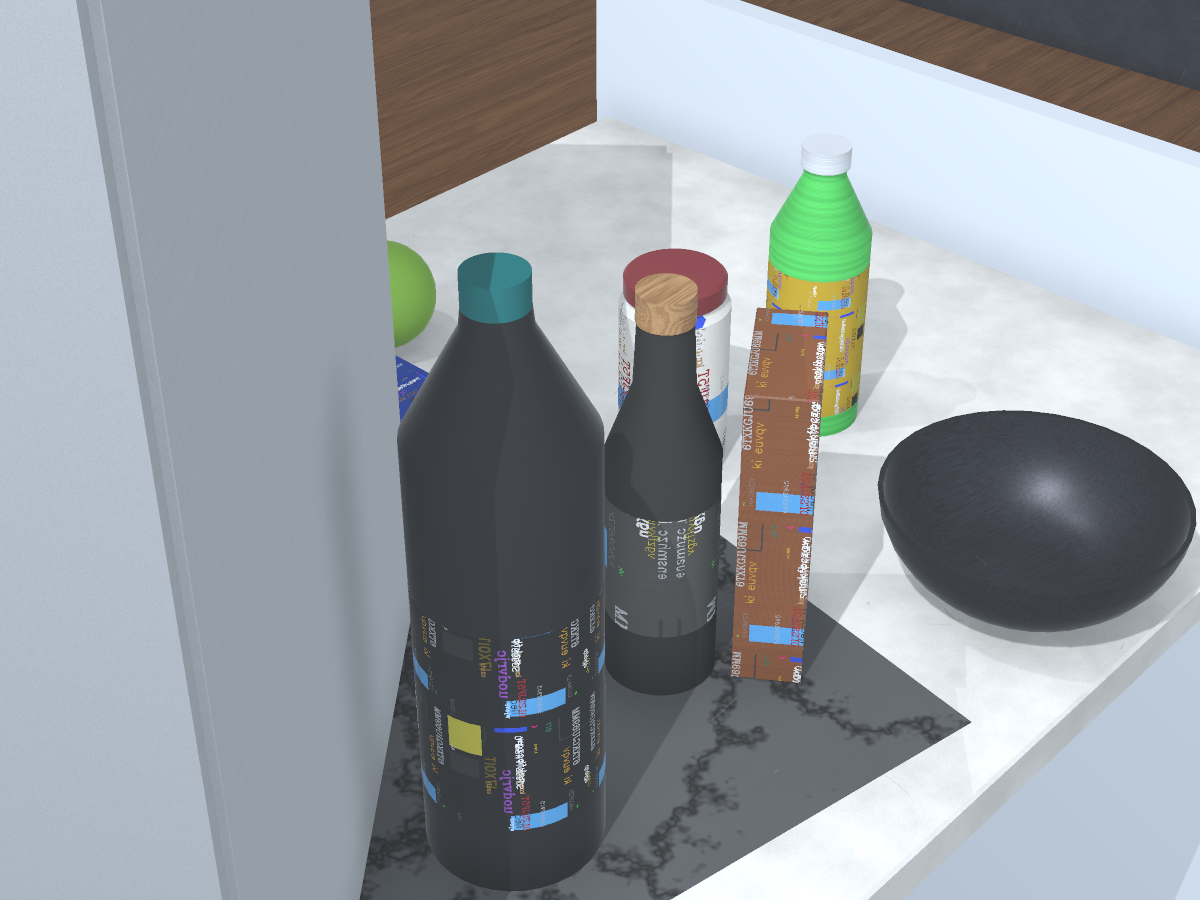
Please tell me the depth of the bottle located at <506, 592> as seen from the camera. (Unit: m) 0.827 m.
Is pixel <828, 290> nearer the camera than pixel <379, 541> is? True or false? False.
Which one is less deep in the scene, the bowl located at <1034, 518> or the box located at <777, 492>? The box.
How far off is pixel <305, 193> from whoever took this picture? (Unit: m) 0.754 m.
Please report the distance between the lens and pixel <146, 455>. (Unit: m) 0.547 m.
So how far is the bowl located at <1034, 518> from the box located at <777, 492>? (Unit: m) 0.243 m.
